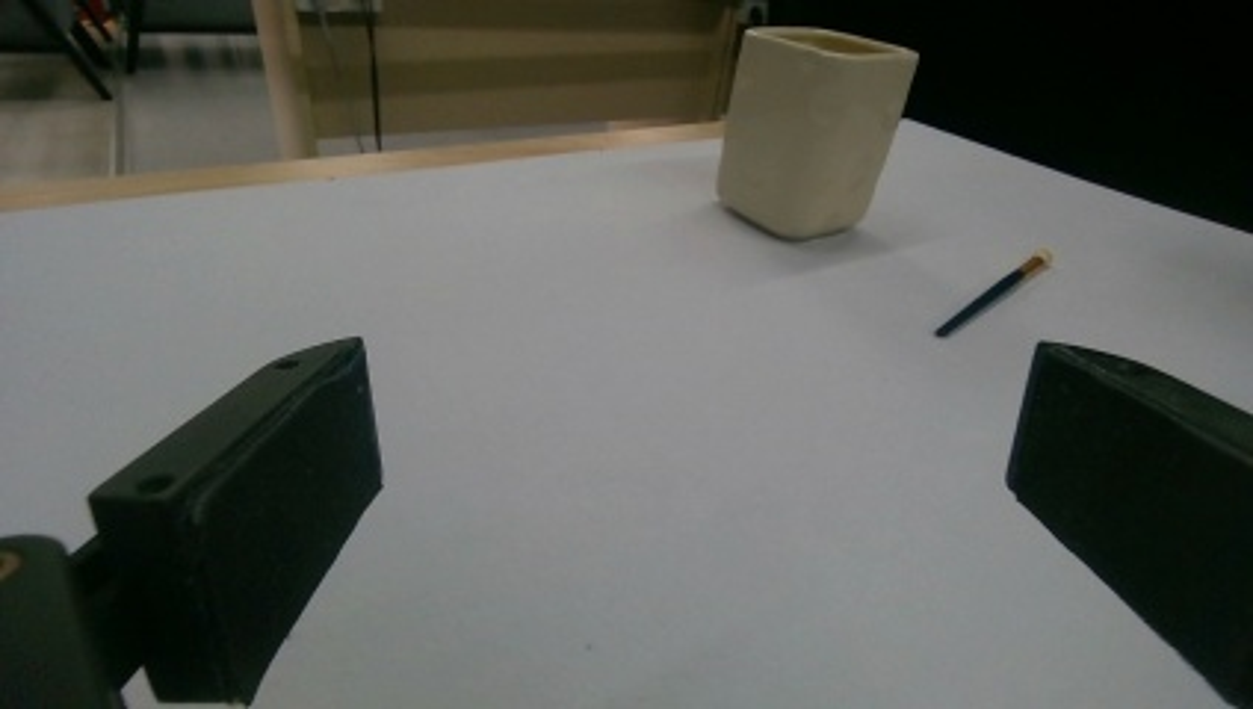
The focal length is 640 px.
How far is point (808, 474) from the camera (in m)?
0.23
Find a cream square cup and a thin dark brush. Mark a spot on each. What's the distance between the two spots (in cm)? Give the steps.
Cream square cup: pixel (814, 131), depth ≈ 35.4 cm
Thin dark brush: pixel (994, 293), depth ≈ 35.9 cm
Difference in the image plane ≈ 13.7 cm
Depth difference = 35.9 − 35.4 = 0.5 cm
Straight-line distance = √(difference in the image plane² + depth difference²) = √(13.7² + 0.5²) = 13.7 cm
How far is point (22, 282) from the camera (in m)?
0.28
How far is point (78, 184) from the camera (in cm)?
40.3
